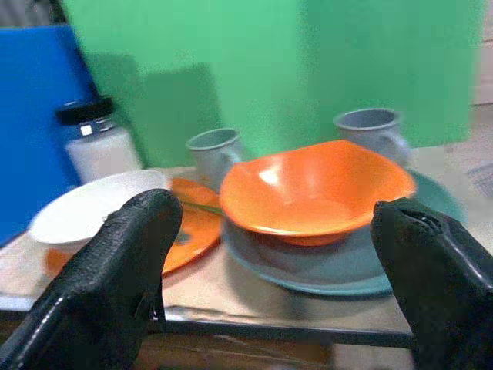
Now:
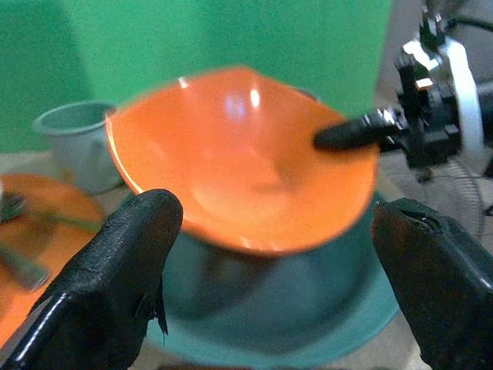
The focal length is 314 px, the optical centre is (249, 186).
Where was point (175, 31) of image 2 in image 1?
[282, 73]
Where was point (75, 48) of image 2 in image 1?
[213, 92]
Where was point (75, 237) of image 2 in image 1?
[206, 218]
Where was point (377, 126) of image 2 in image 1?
moved
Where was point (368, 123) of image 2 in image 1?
moved
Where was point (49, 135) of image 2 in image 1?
[194, 150]
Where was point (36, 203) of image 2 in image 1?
[183, 197]
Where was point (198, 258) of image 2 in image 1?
hidden
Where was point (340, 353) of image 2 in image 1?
[376, 289]
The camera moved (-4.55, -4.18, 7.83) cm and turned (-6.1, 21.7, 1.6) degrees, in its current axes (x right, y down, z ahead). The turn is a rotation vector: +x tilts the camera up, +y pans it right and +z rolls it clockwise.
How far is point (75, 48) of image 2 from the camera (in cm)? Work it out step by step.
Match in image 1: (213, 92)
Lens distortion: small
With the camera's turn undone = (213, 92) rotated by (6.1, -21.7, -1.6) degrees = (72, 41)
Shift in y = 41 - 48 = -7 px, too small to triangulate
Depth by eye ≈ 36.3 cm
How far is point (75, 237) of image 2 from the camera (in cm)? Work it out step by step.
Match in image 1: (206, 218)
Lens distortion: small
With the camera's turn undone = (206, 218) rotated by (6.1, -21.7, -1.6) degrees = (73, 189)
Shift in y = 189 - 237 = -48 px
Pixels from centre = 189 - 186 = 3 px
Depth = (focal length × move down - pixels from centre × move ahead) / shift = (314 × (-4.18) - 3 × 7.83) / (-48) = (-1312.52 - 23.49) / (-48) = -1336.01 / (-48) = 27.8 cm
